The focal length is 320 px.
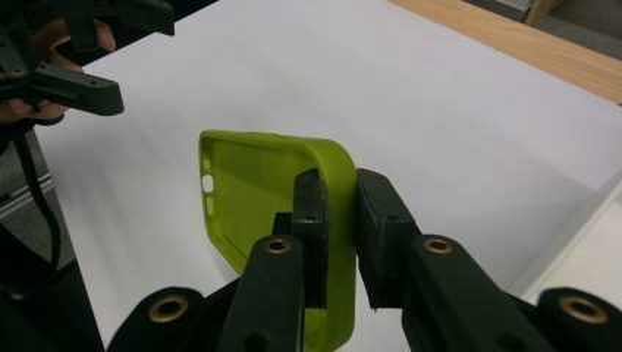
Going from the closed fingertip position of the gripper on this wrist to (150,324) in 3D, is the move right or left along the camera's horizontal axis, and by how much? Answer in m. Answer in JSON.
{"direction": "left", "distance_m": 0.034}

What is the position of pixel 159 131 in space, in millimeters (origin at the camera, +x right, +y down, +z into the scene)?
(-180, -53, 379)

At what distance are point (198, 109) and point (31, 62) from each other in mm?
215

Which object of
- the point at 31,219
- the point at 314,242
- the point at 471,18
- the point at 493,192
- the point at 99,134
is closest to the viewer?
the point at 314,242

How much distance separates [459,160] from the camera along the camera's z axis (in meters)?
0.30

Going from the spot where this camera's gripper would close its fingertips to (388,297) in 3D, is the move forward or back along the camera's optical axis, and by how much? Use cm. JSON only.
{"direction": "back", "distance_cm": 4.1}

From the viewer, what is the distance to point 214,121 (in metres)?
0.38

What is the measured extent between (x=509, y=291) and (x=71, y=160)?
1.503ft

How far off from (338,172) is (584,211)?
213mm

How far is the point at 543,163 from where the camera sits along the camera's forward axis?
0.29 meters

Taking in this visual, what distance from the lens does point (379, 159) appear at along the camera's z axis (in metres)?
0.32

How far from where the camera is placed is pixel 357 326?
23.4 cm

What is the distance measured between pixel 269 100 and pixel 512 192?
272 millimetres

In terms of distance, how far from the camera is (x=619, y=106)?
0.31 m

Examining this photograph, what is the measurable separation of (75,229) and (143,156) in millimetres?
99

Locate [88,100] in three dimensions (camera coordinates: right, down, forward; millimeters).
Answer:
(-125, -43, 179)

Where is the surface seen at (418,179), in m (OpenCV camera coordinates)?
(0.101, 0.004, 0.296)

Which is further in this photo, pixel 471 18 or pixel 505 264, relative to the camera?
pixel 471 18

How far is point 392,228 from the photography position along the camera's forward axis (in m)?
0.07

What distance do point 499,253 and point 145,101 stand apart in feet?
1.41

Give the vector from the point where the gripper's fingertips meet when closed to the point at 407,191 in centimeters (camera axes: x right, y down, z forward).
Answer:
(7.9, 0.8, 17.9)

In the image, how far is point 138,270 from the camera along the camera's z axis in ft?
0.93

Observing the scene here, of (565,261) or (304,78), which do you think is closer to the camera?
(565,261)

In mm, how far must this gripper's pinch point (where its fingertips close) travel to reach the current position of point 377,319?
163

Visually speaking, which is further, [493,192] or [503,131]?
[503,131]

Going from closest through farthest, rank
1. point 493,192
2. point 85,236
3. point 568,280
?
point 568,280
point 493,192
point 85,236

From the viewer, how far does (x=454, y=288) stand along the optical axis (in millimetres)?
55
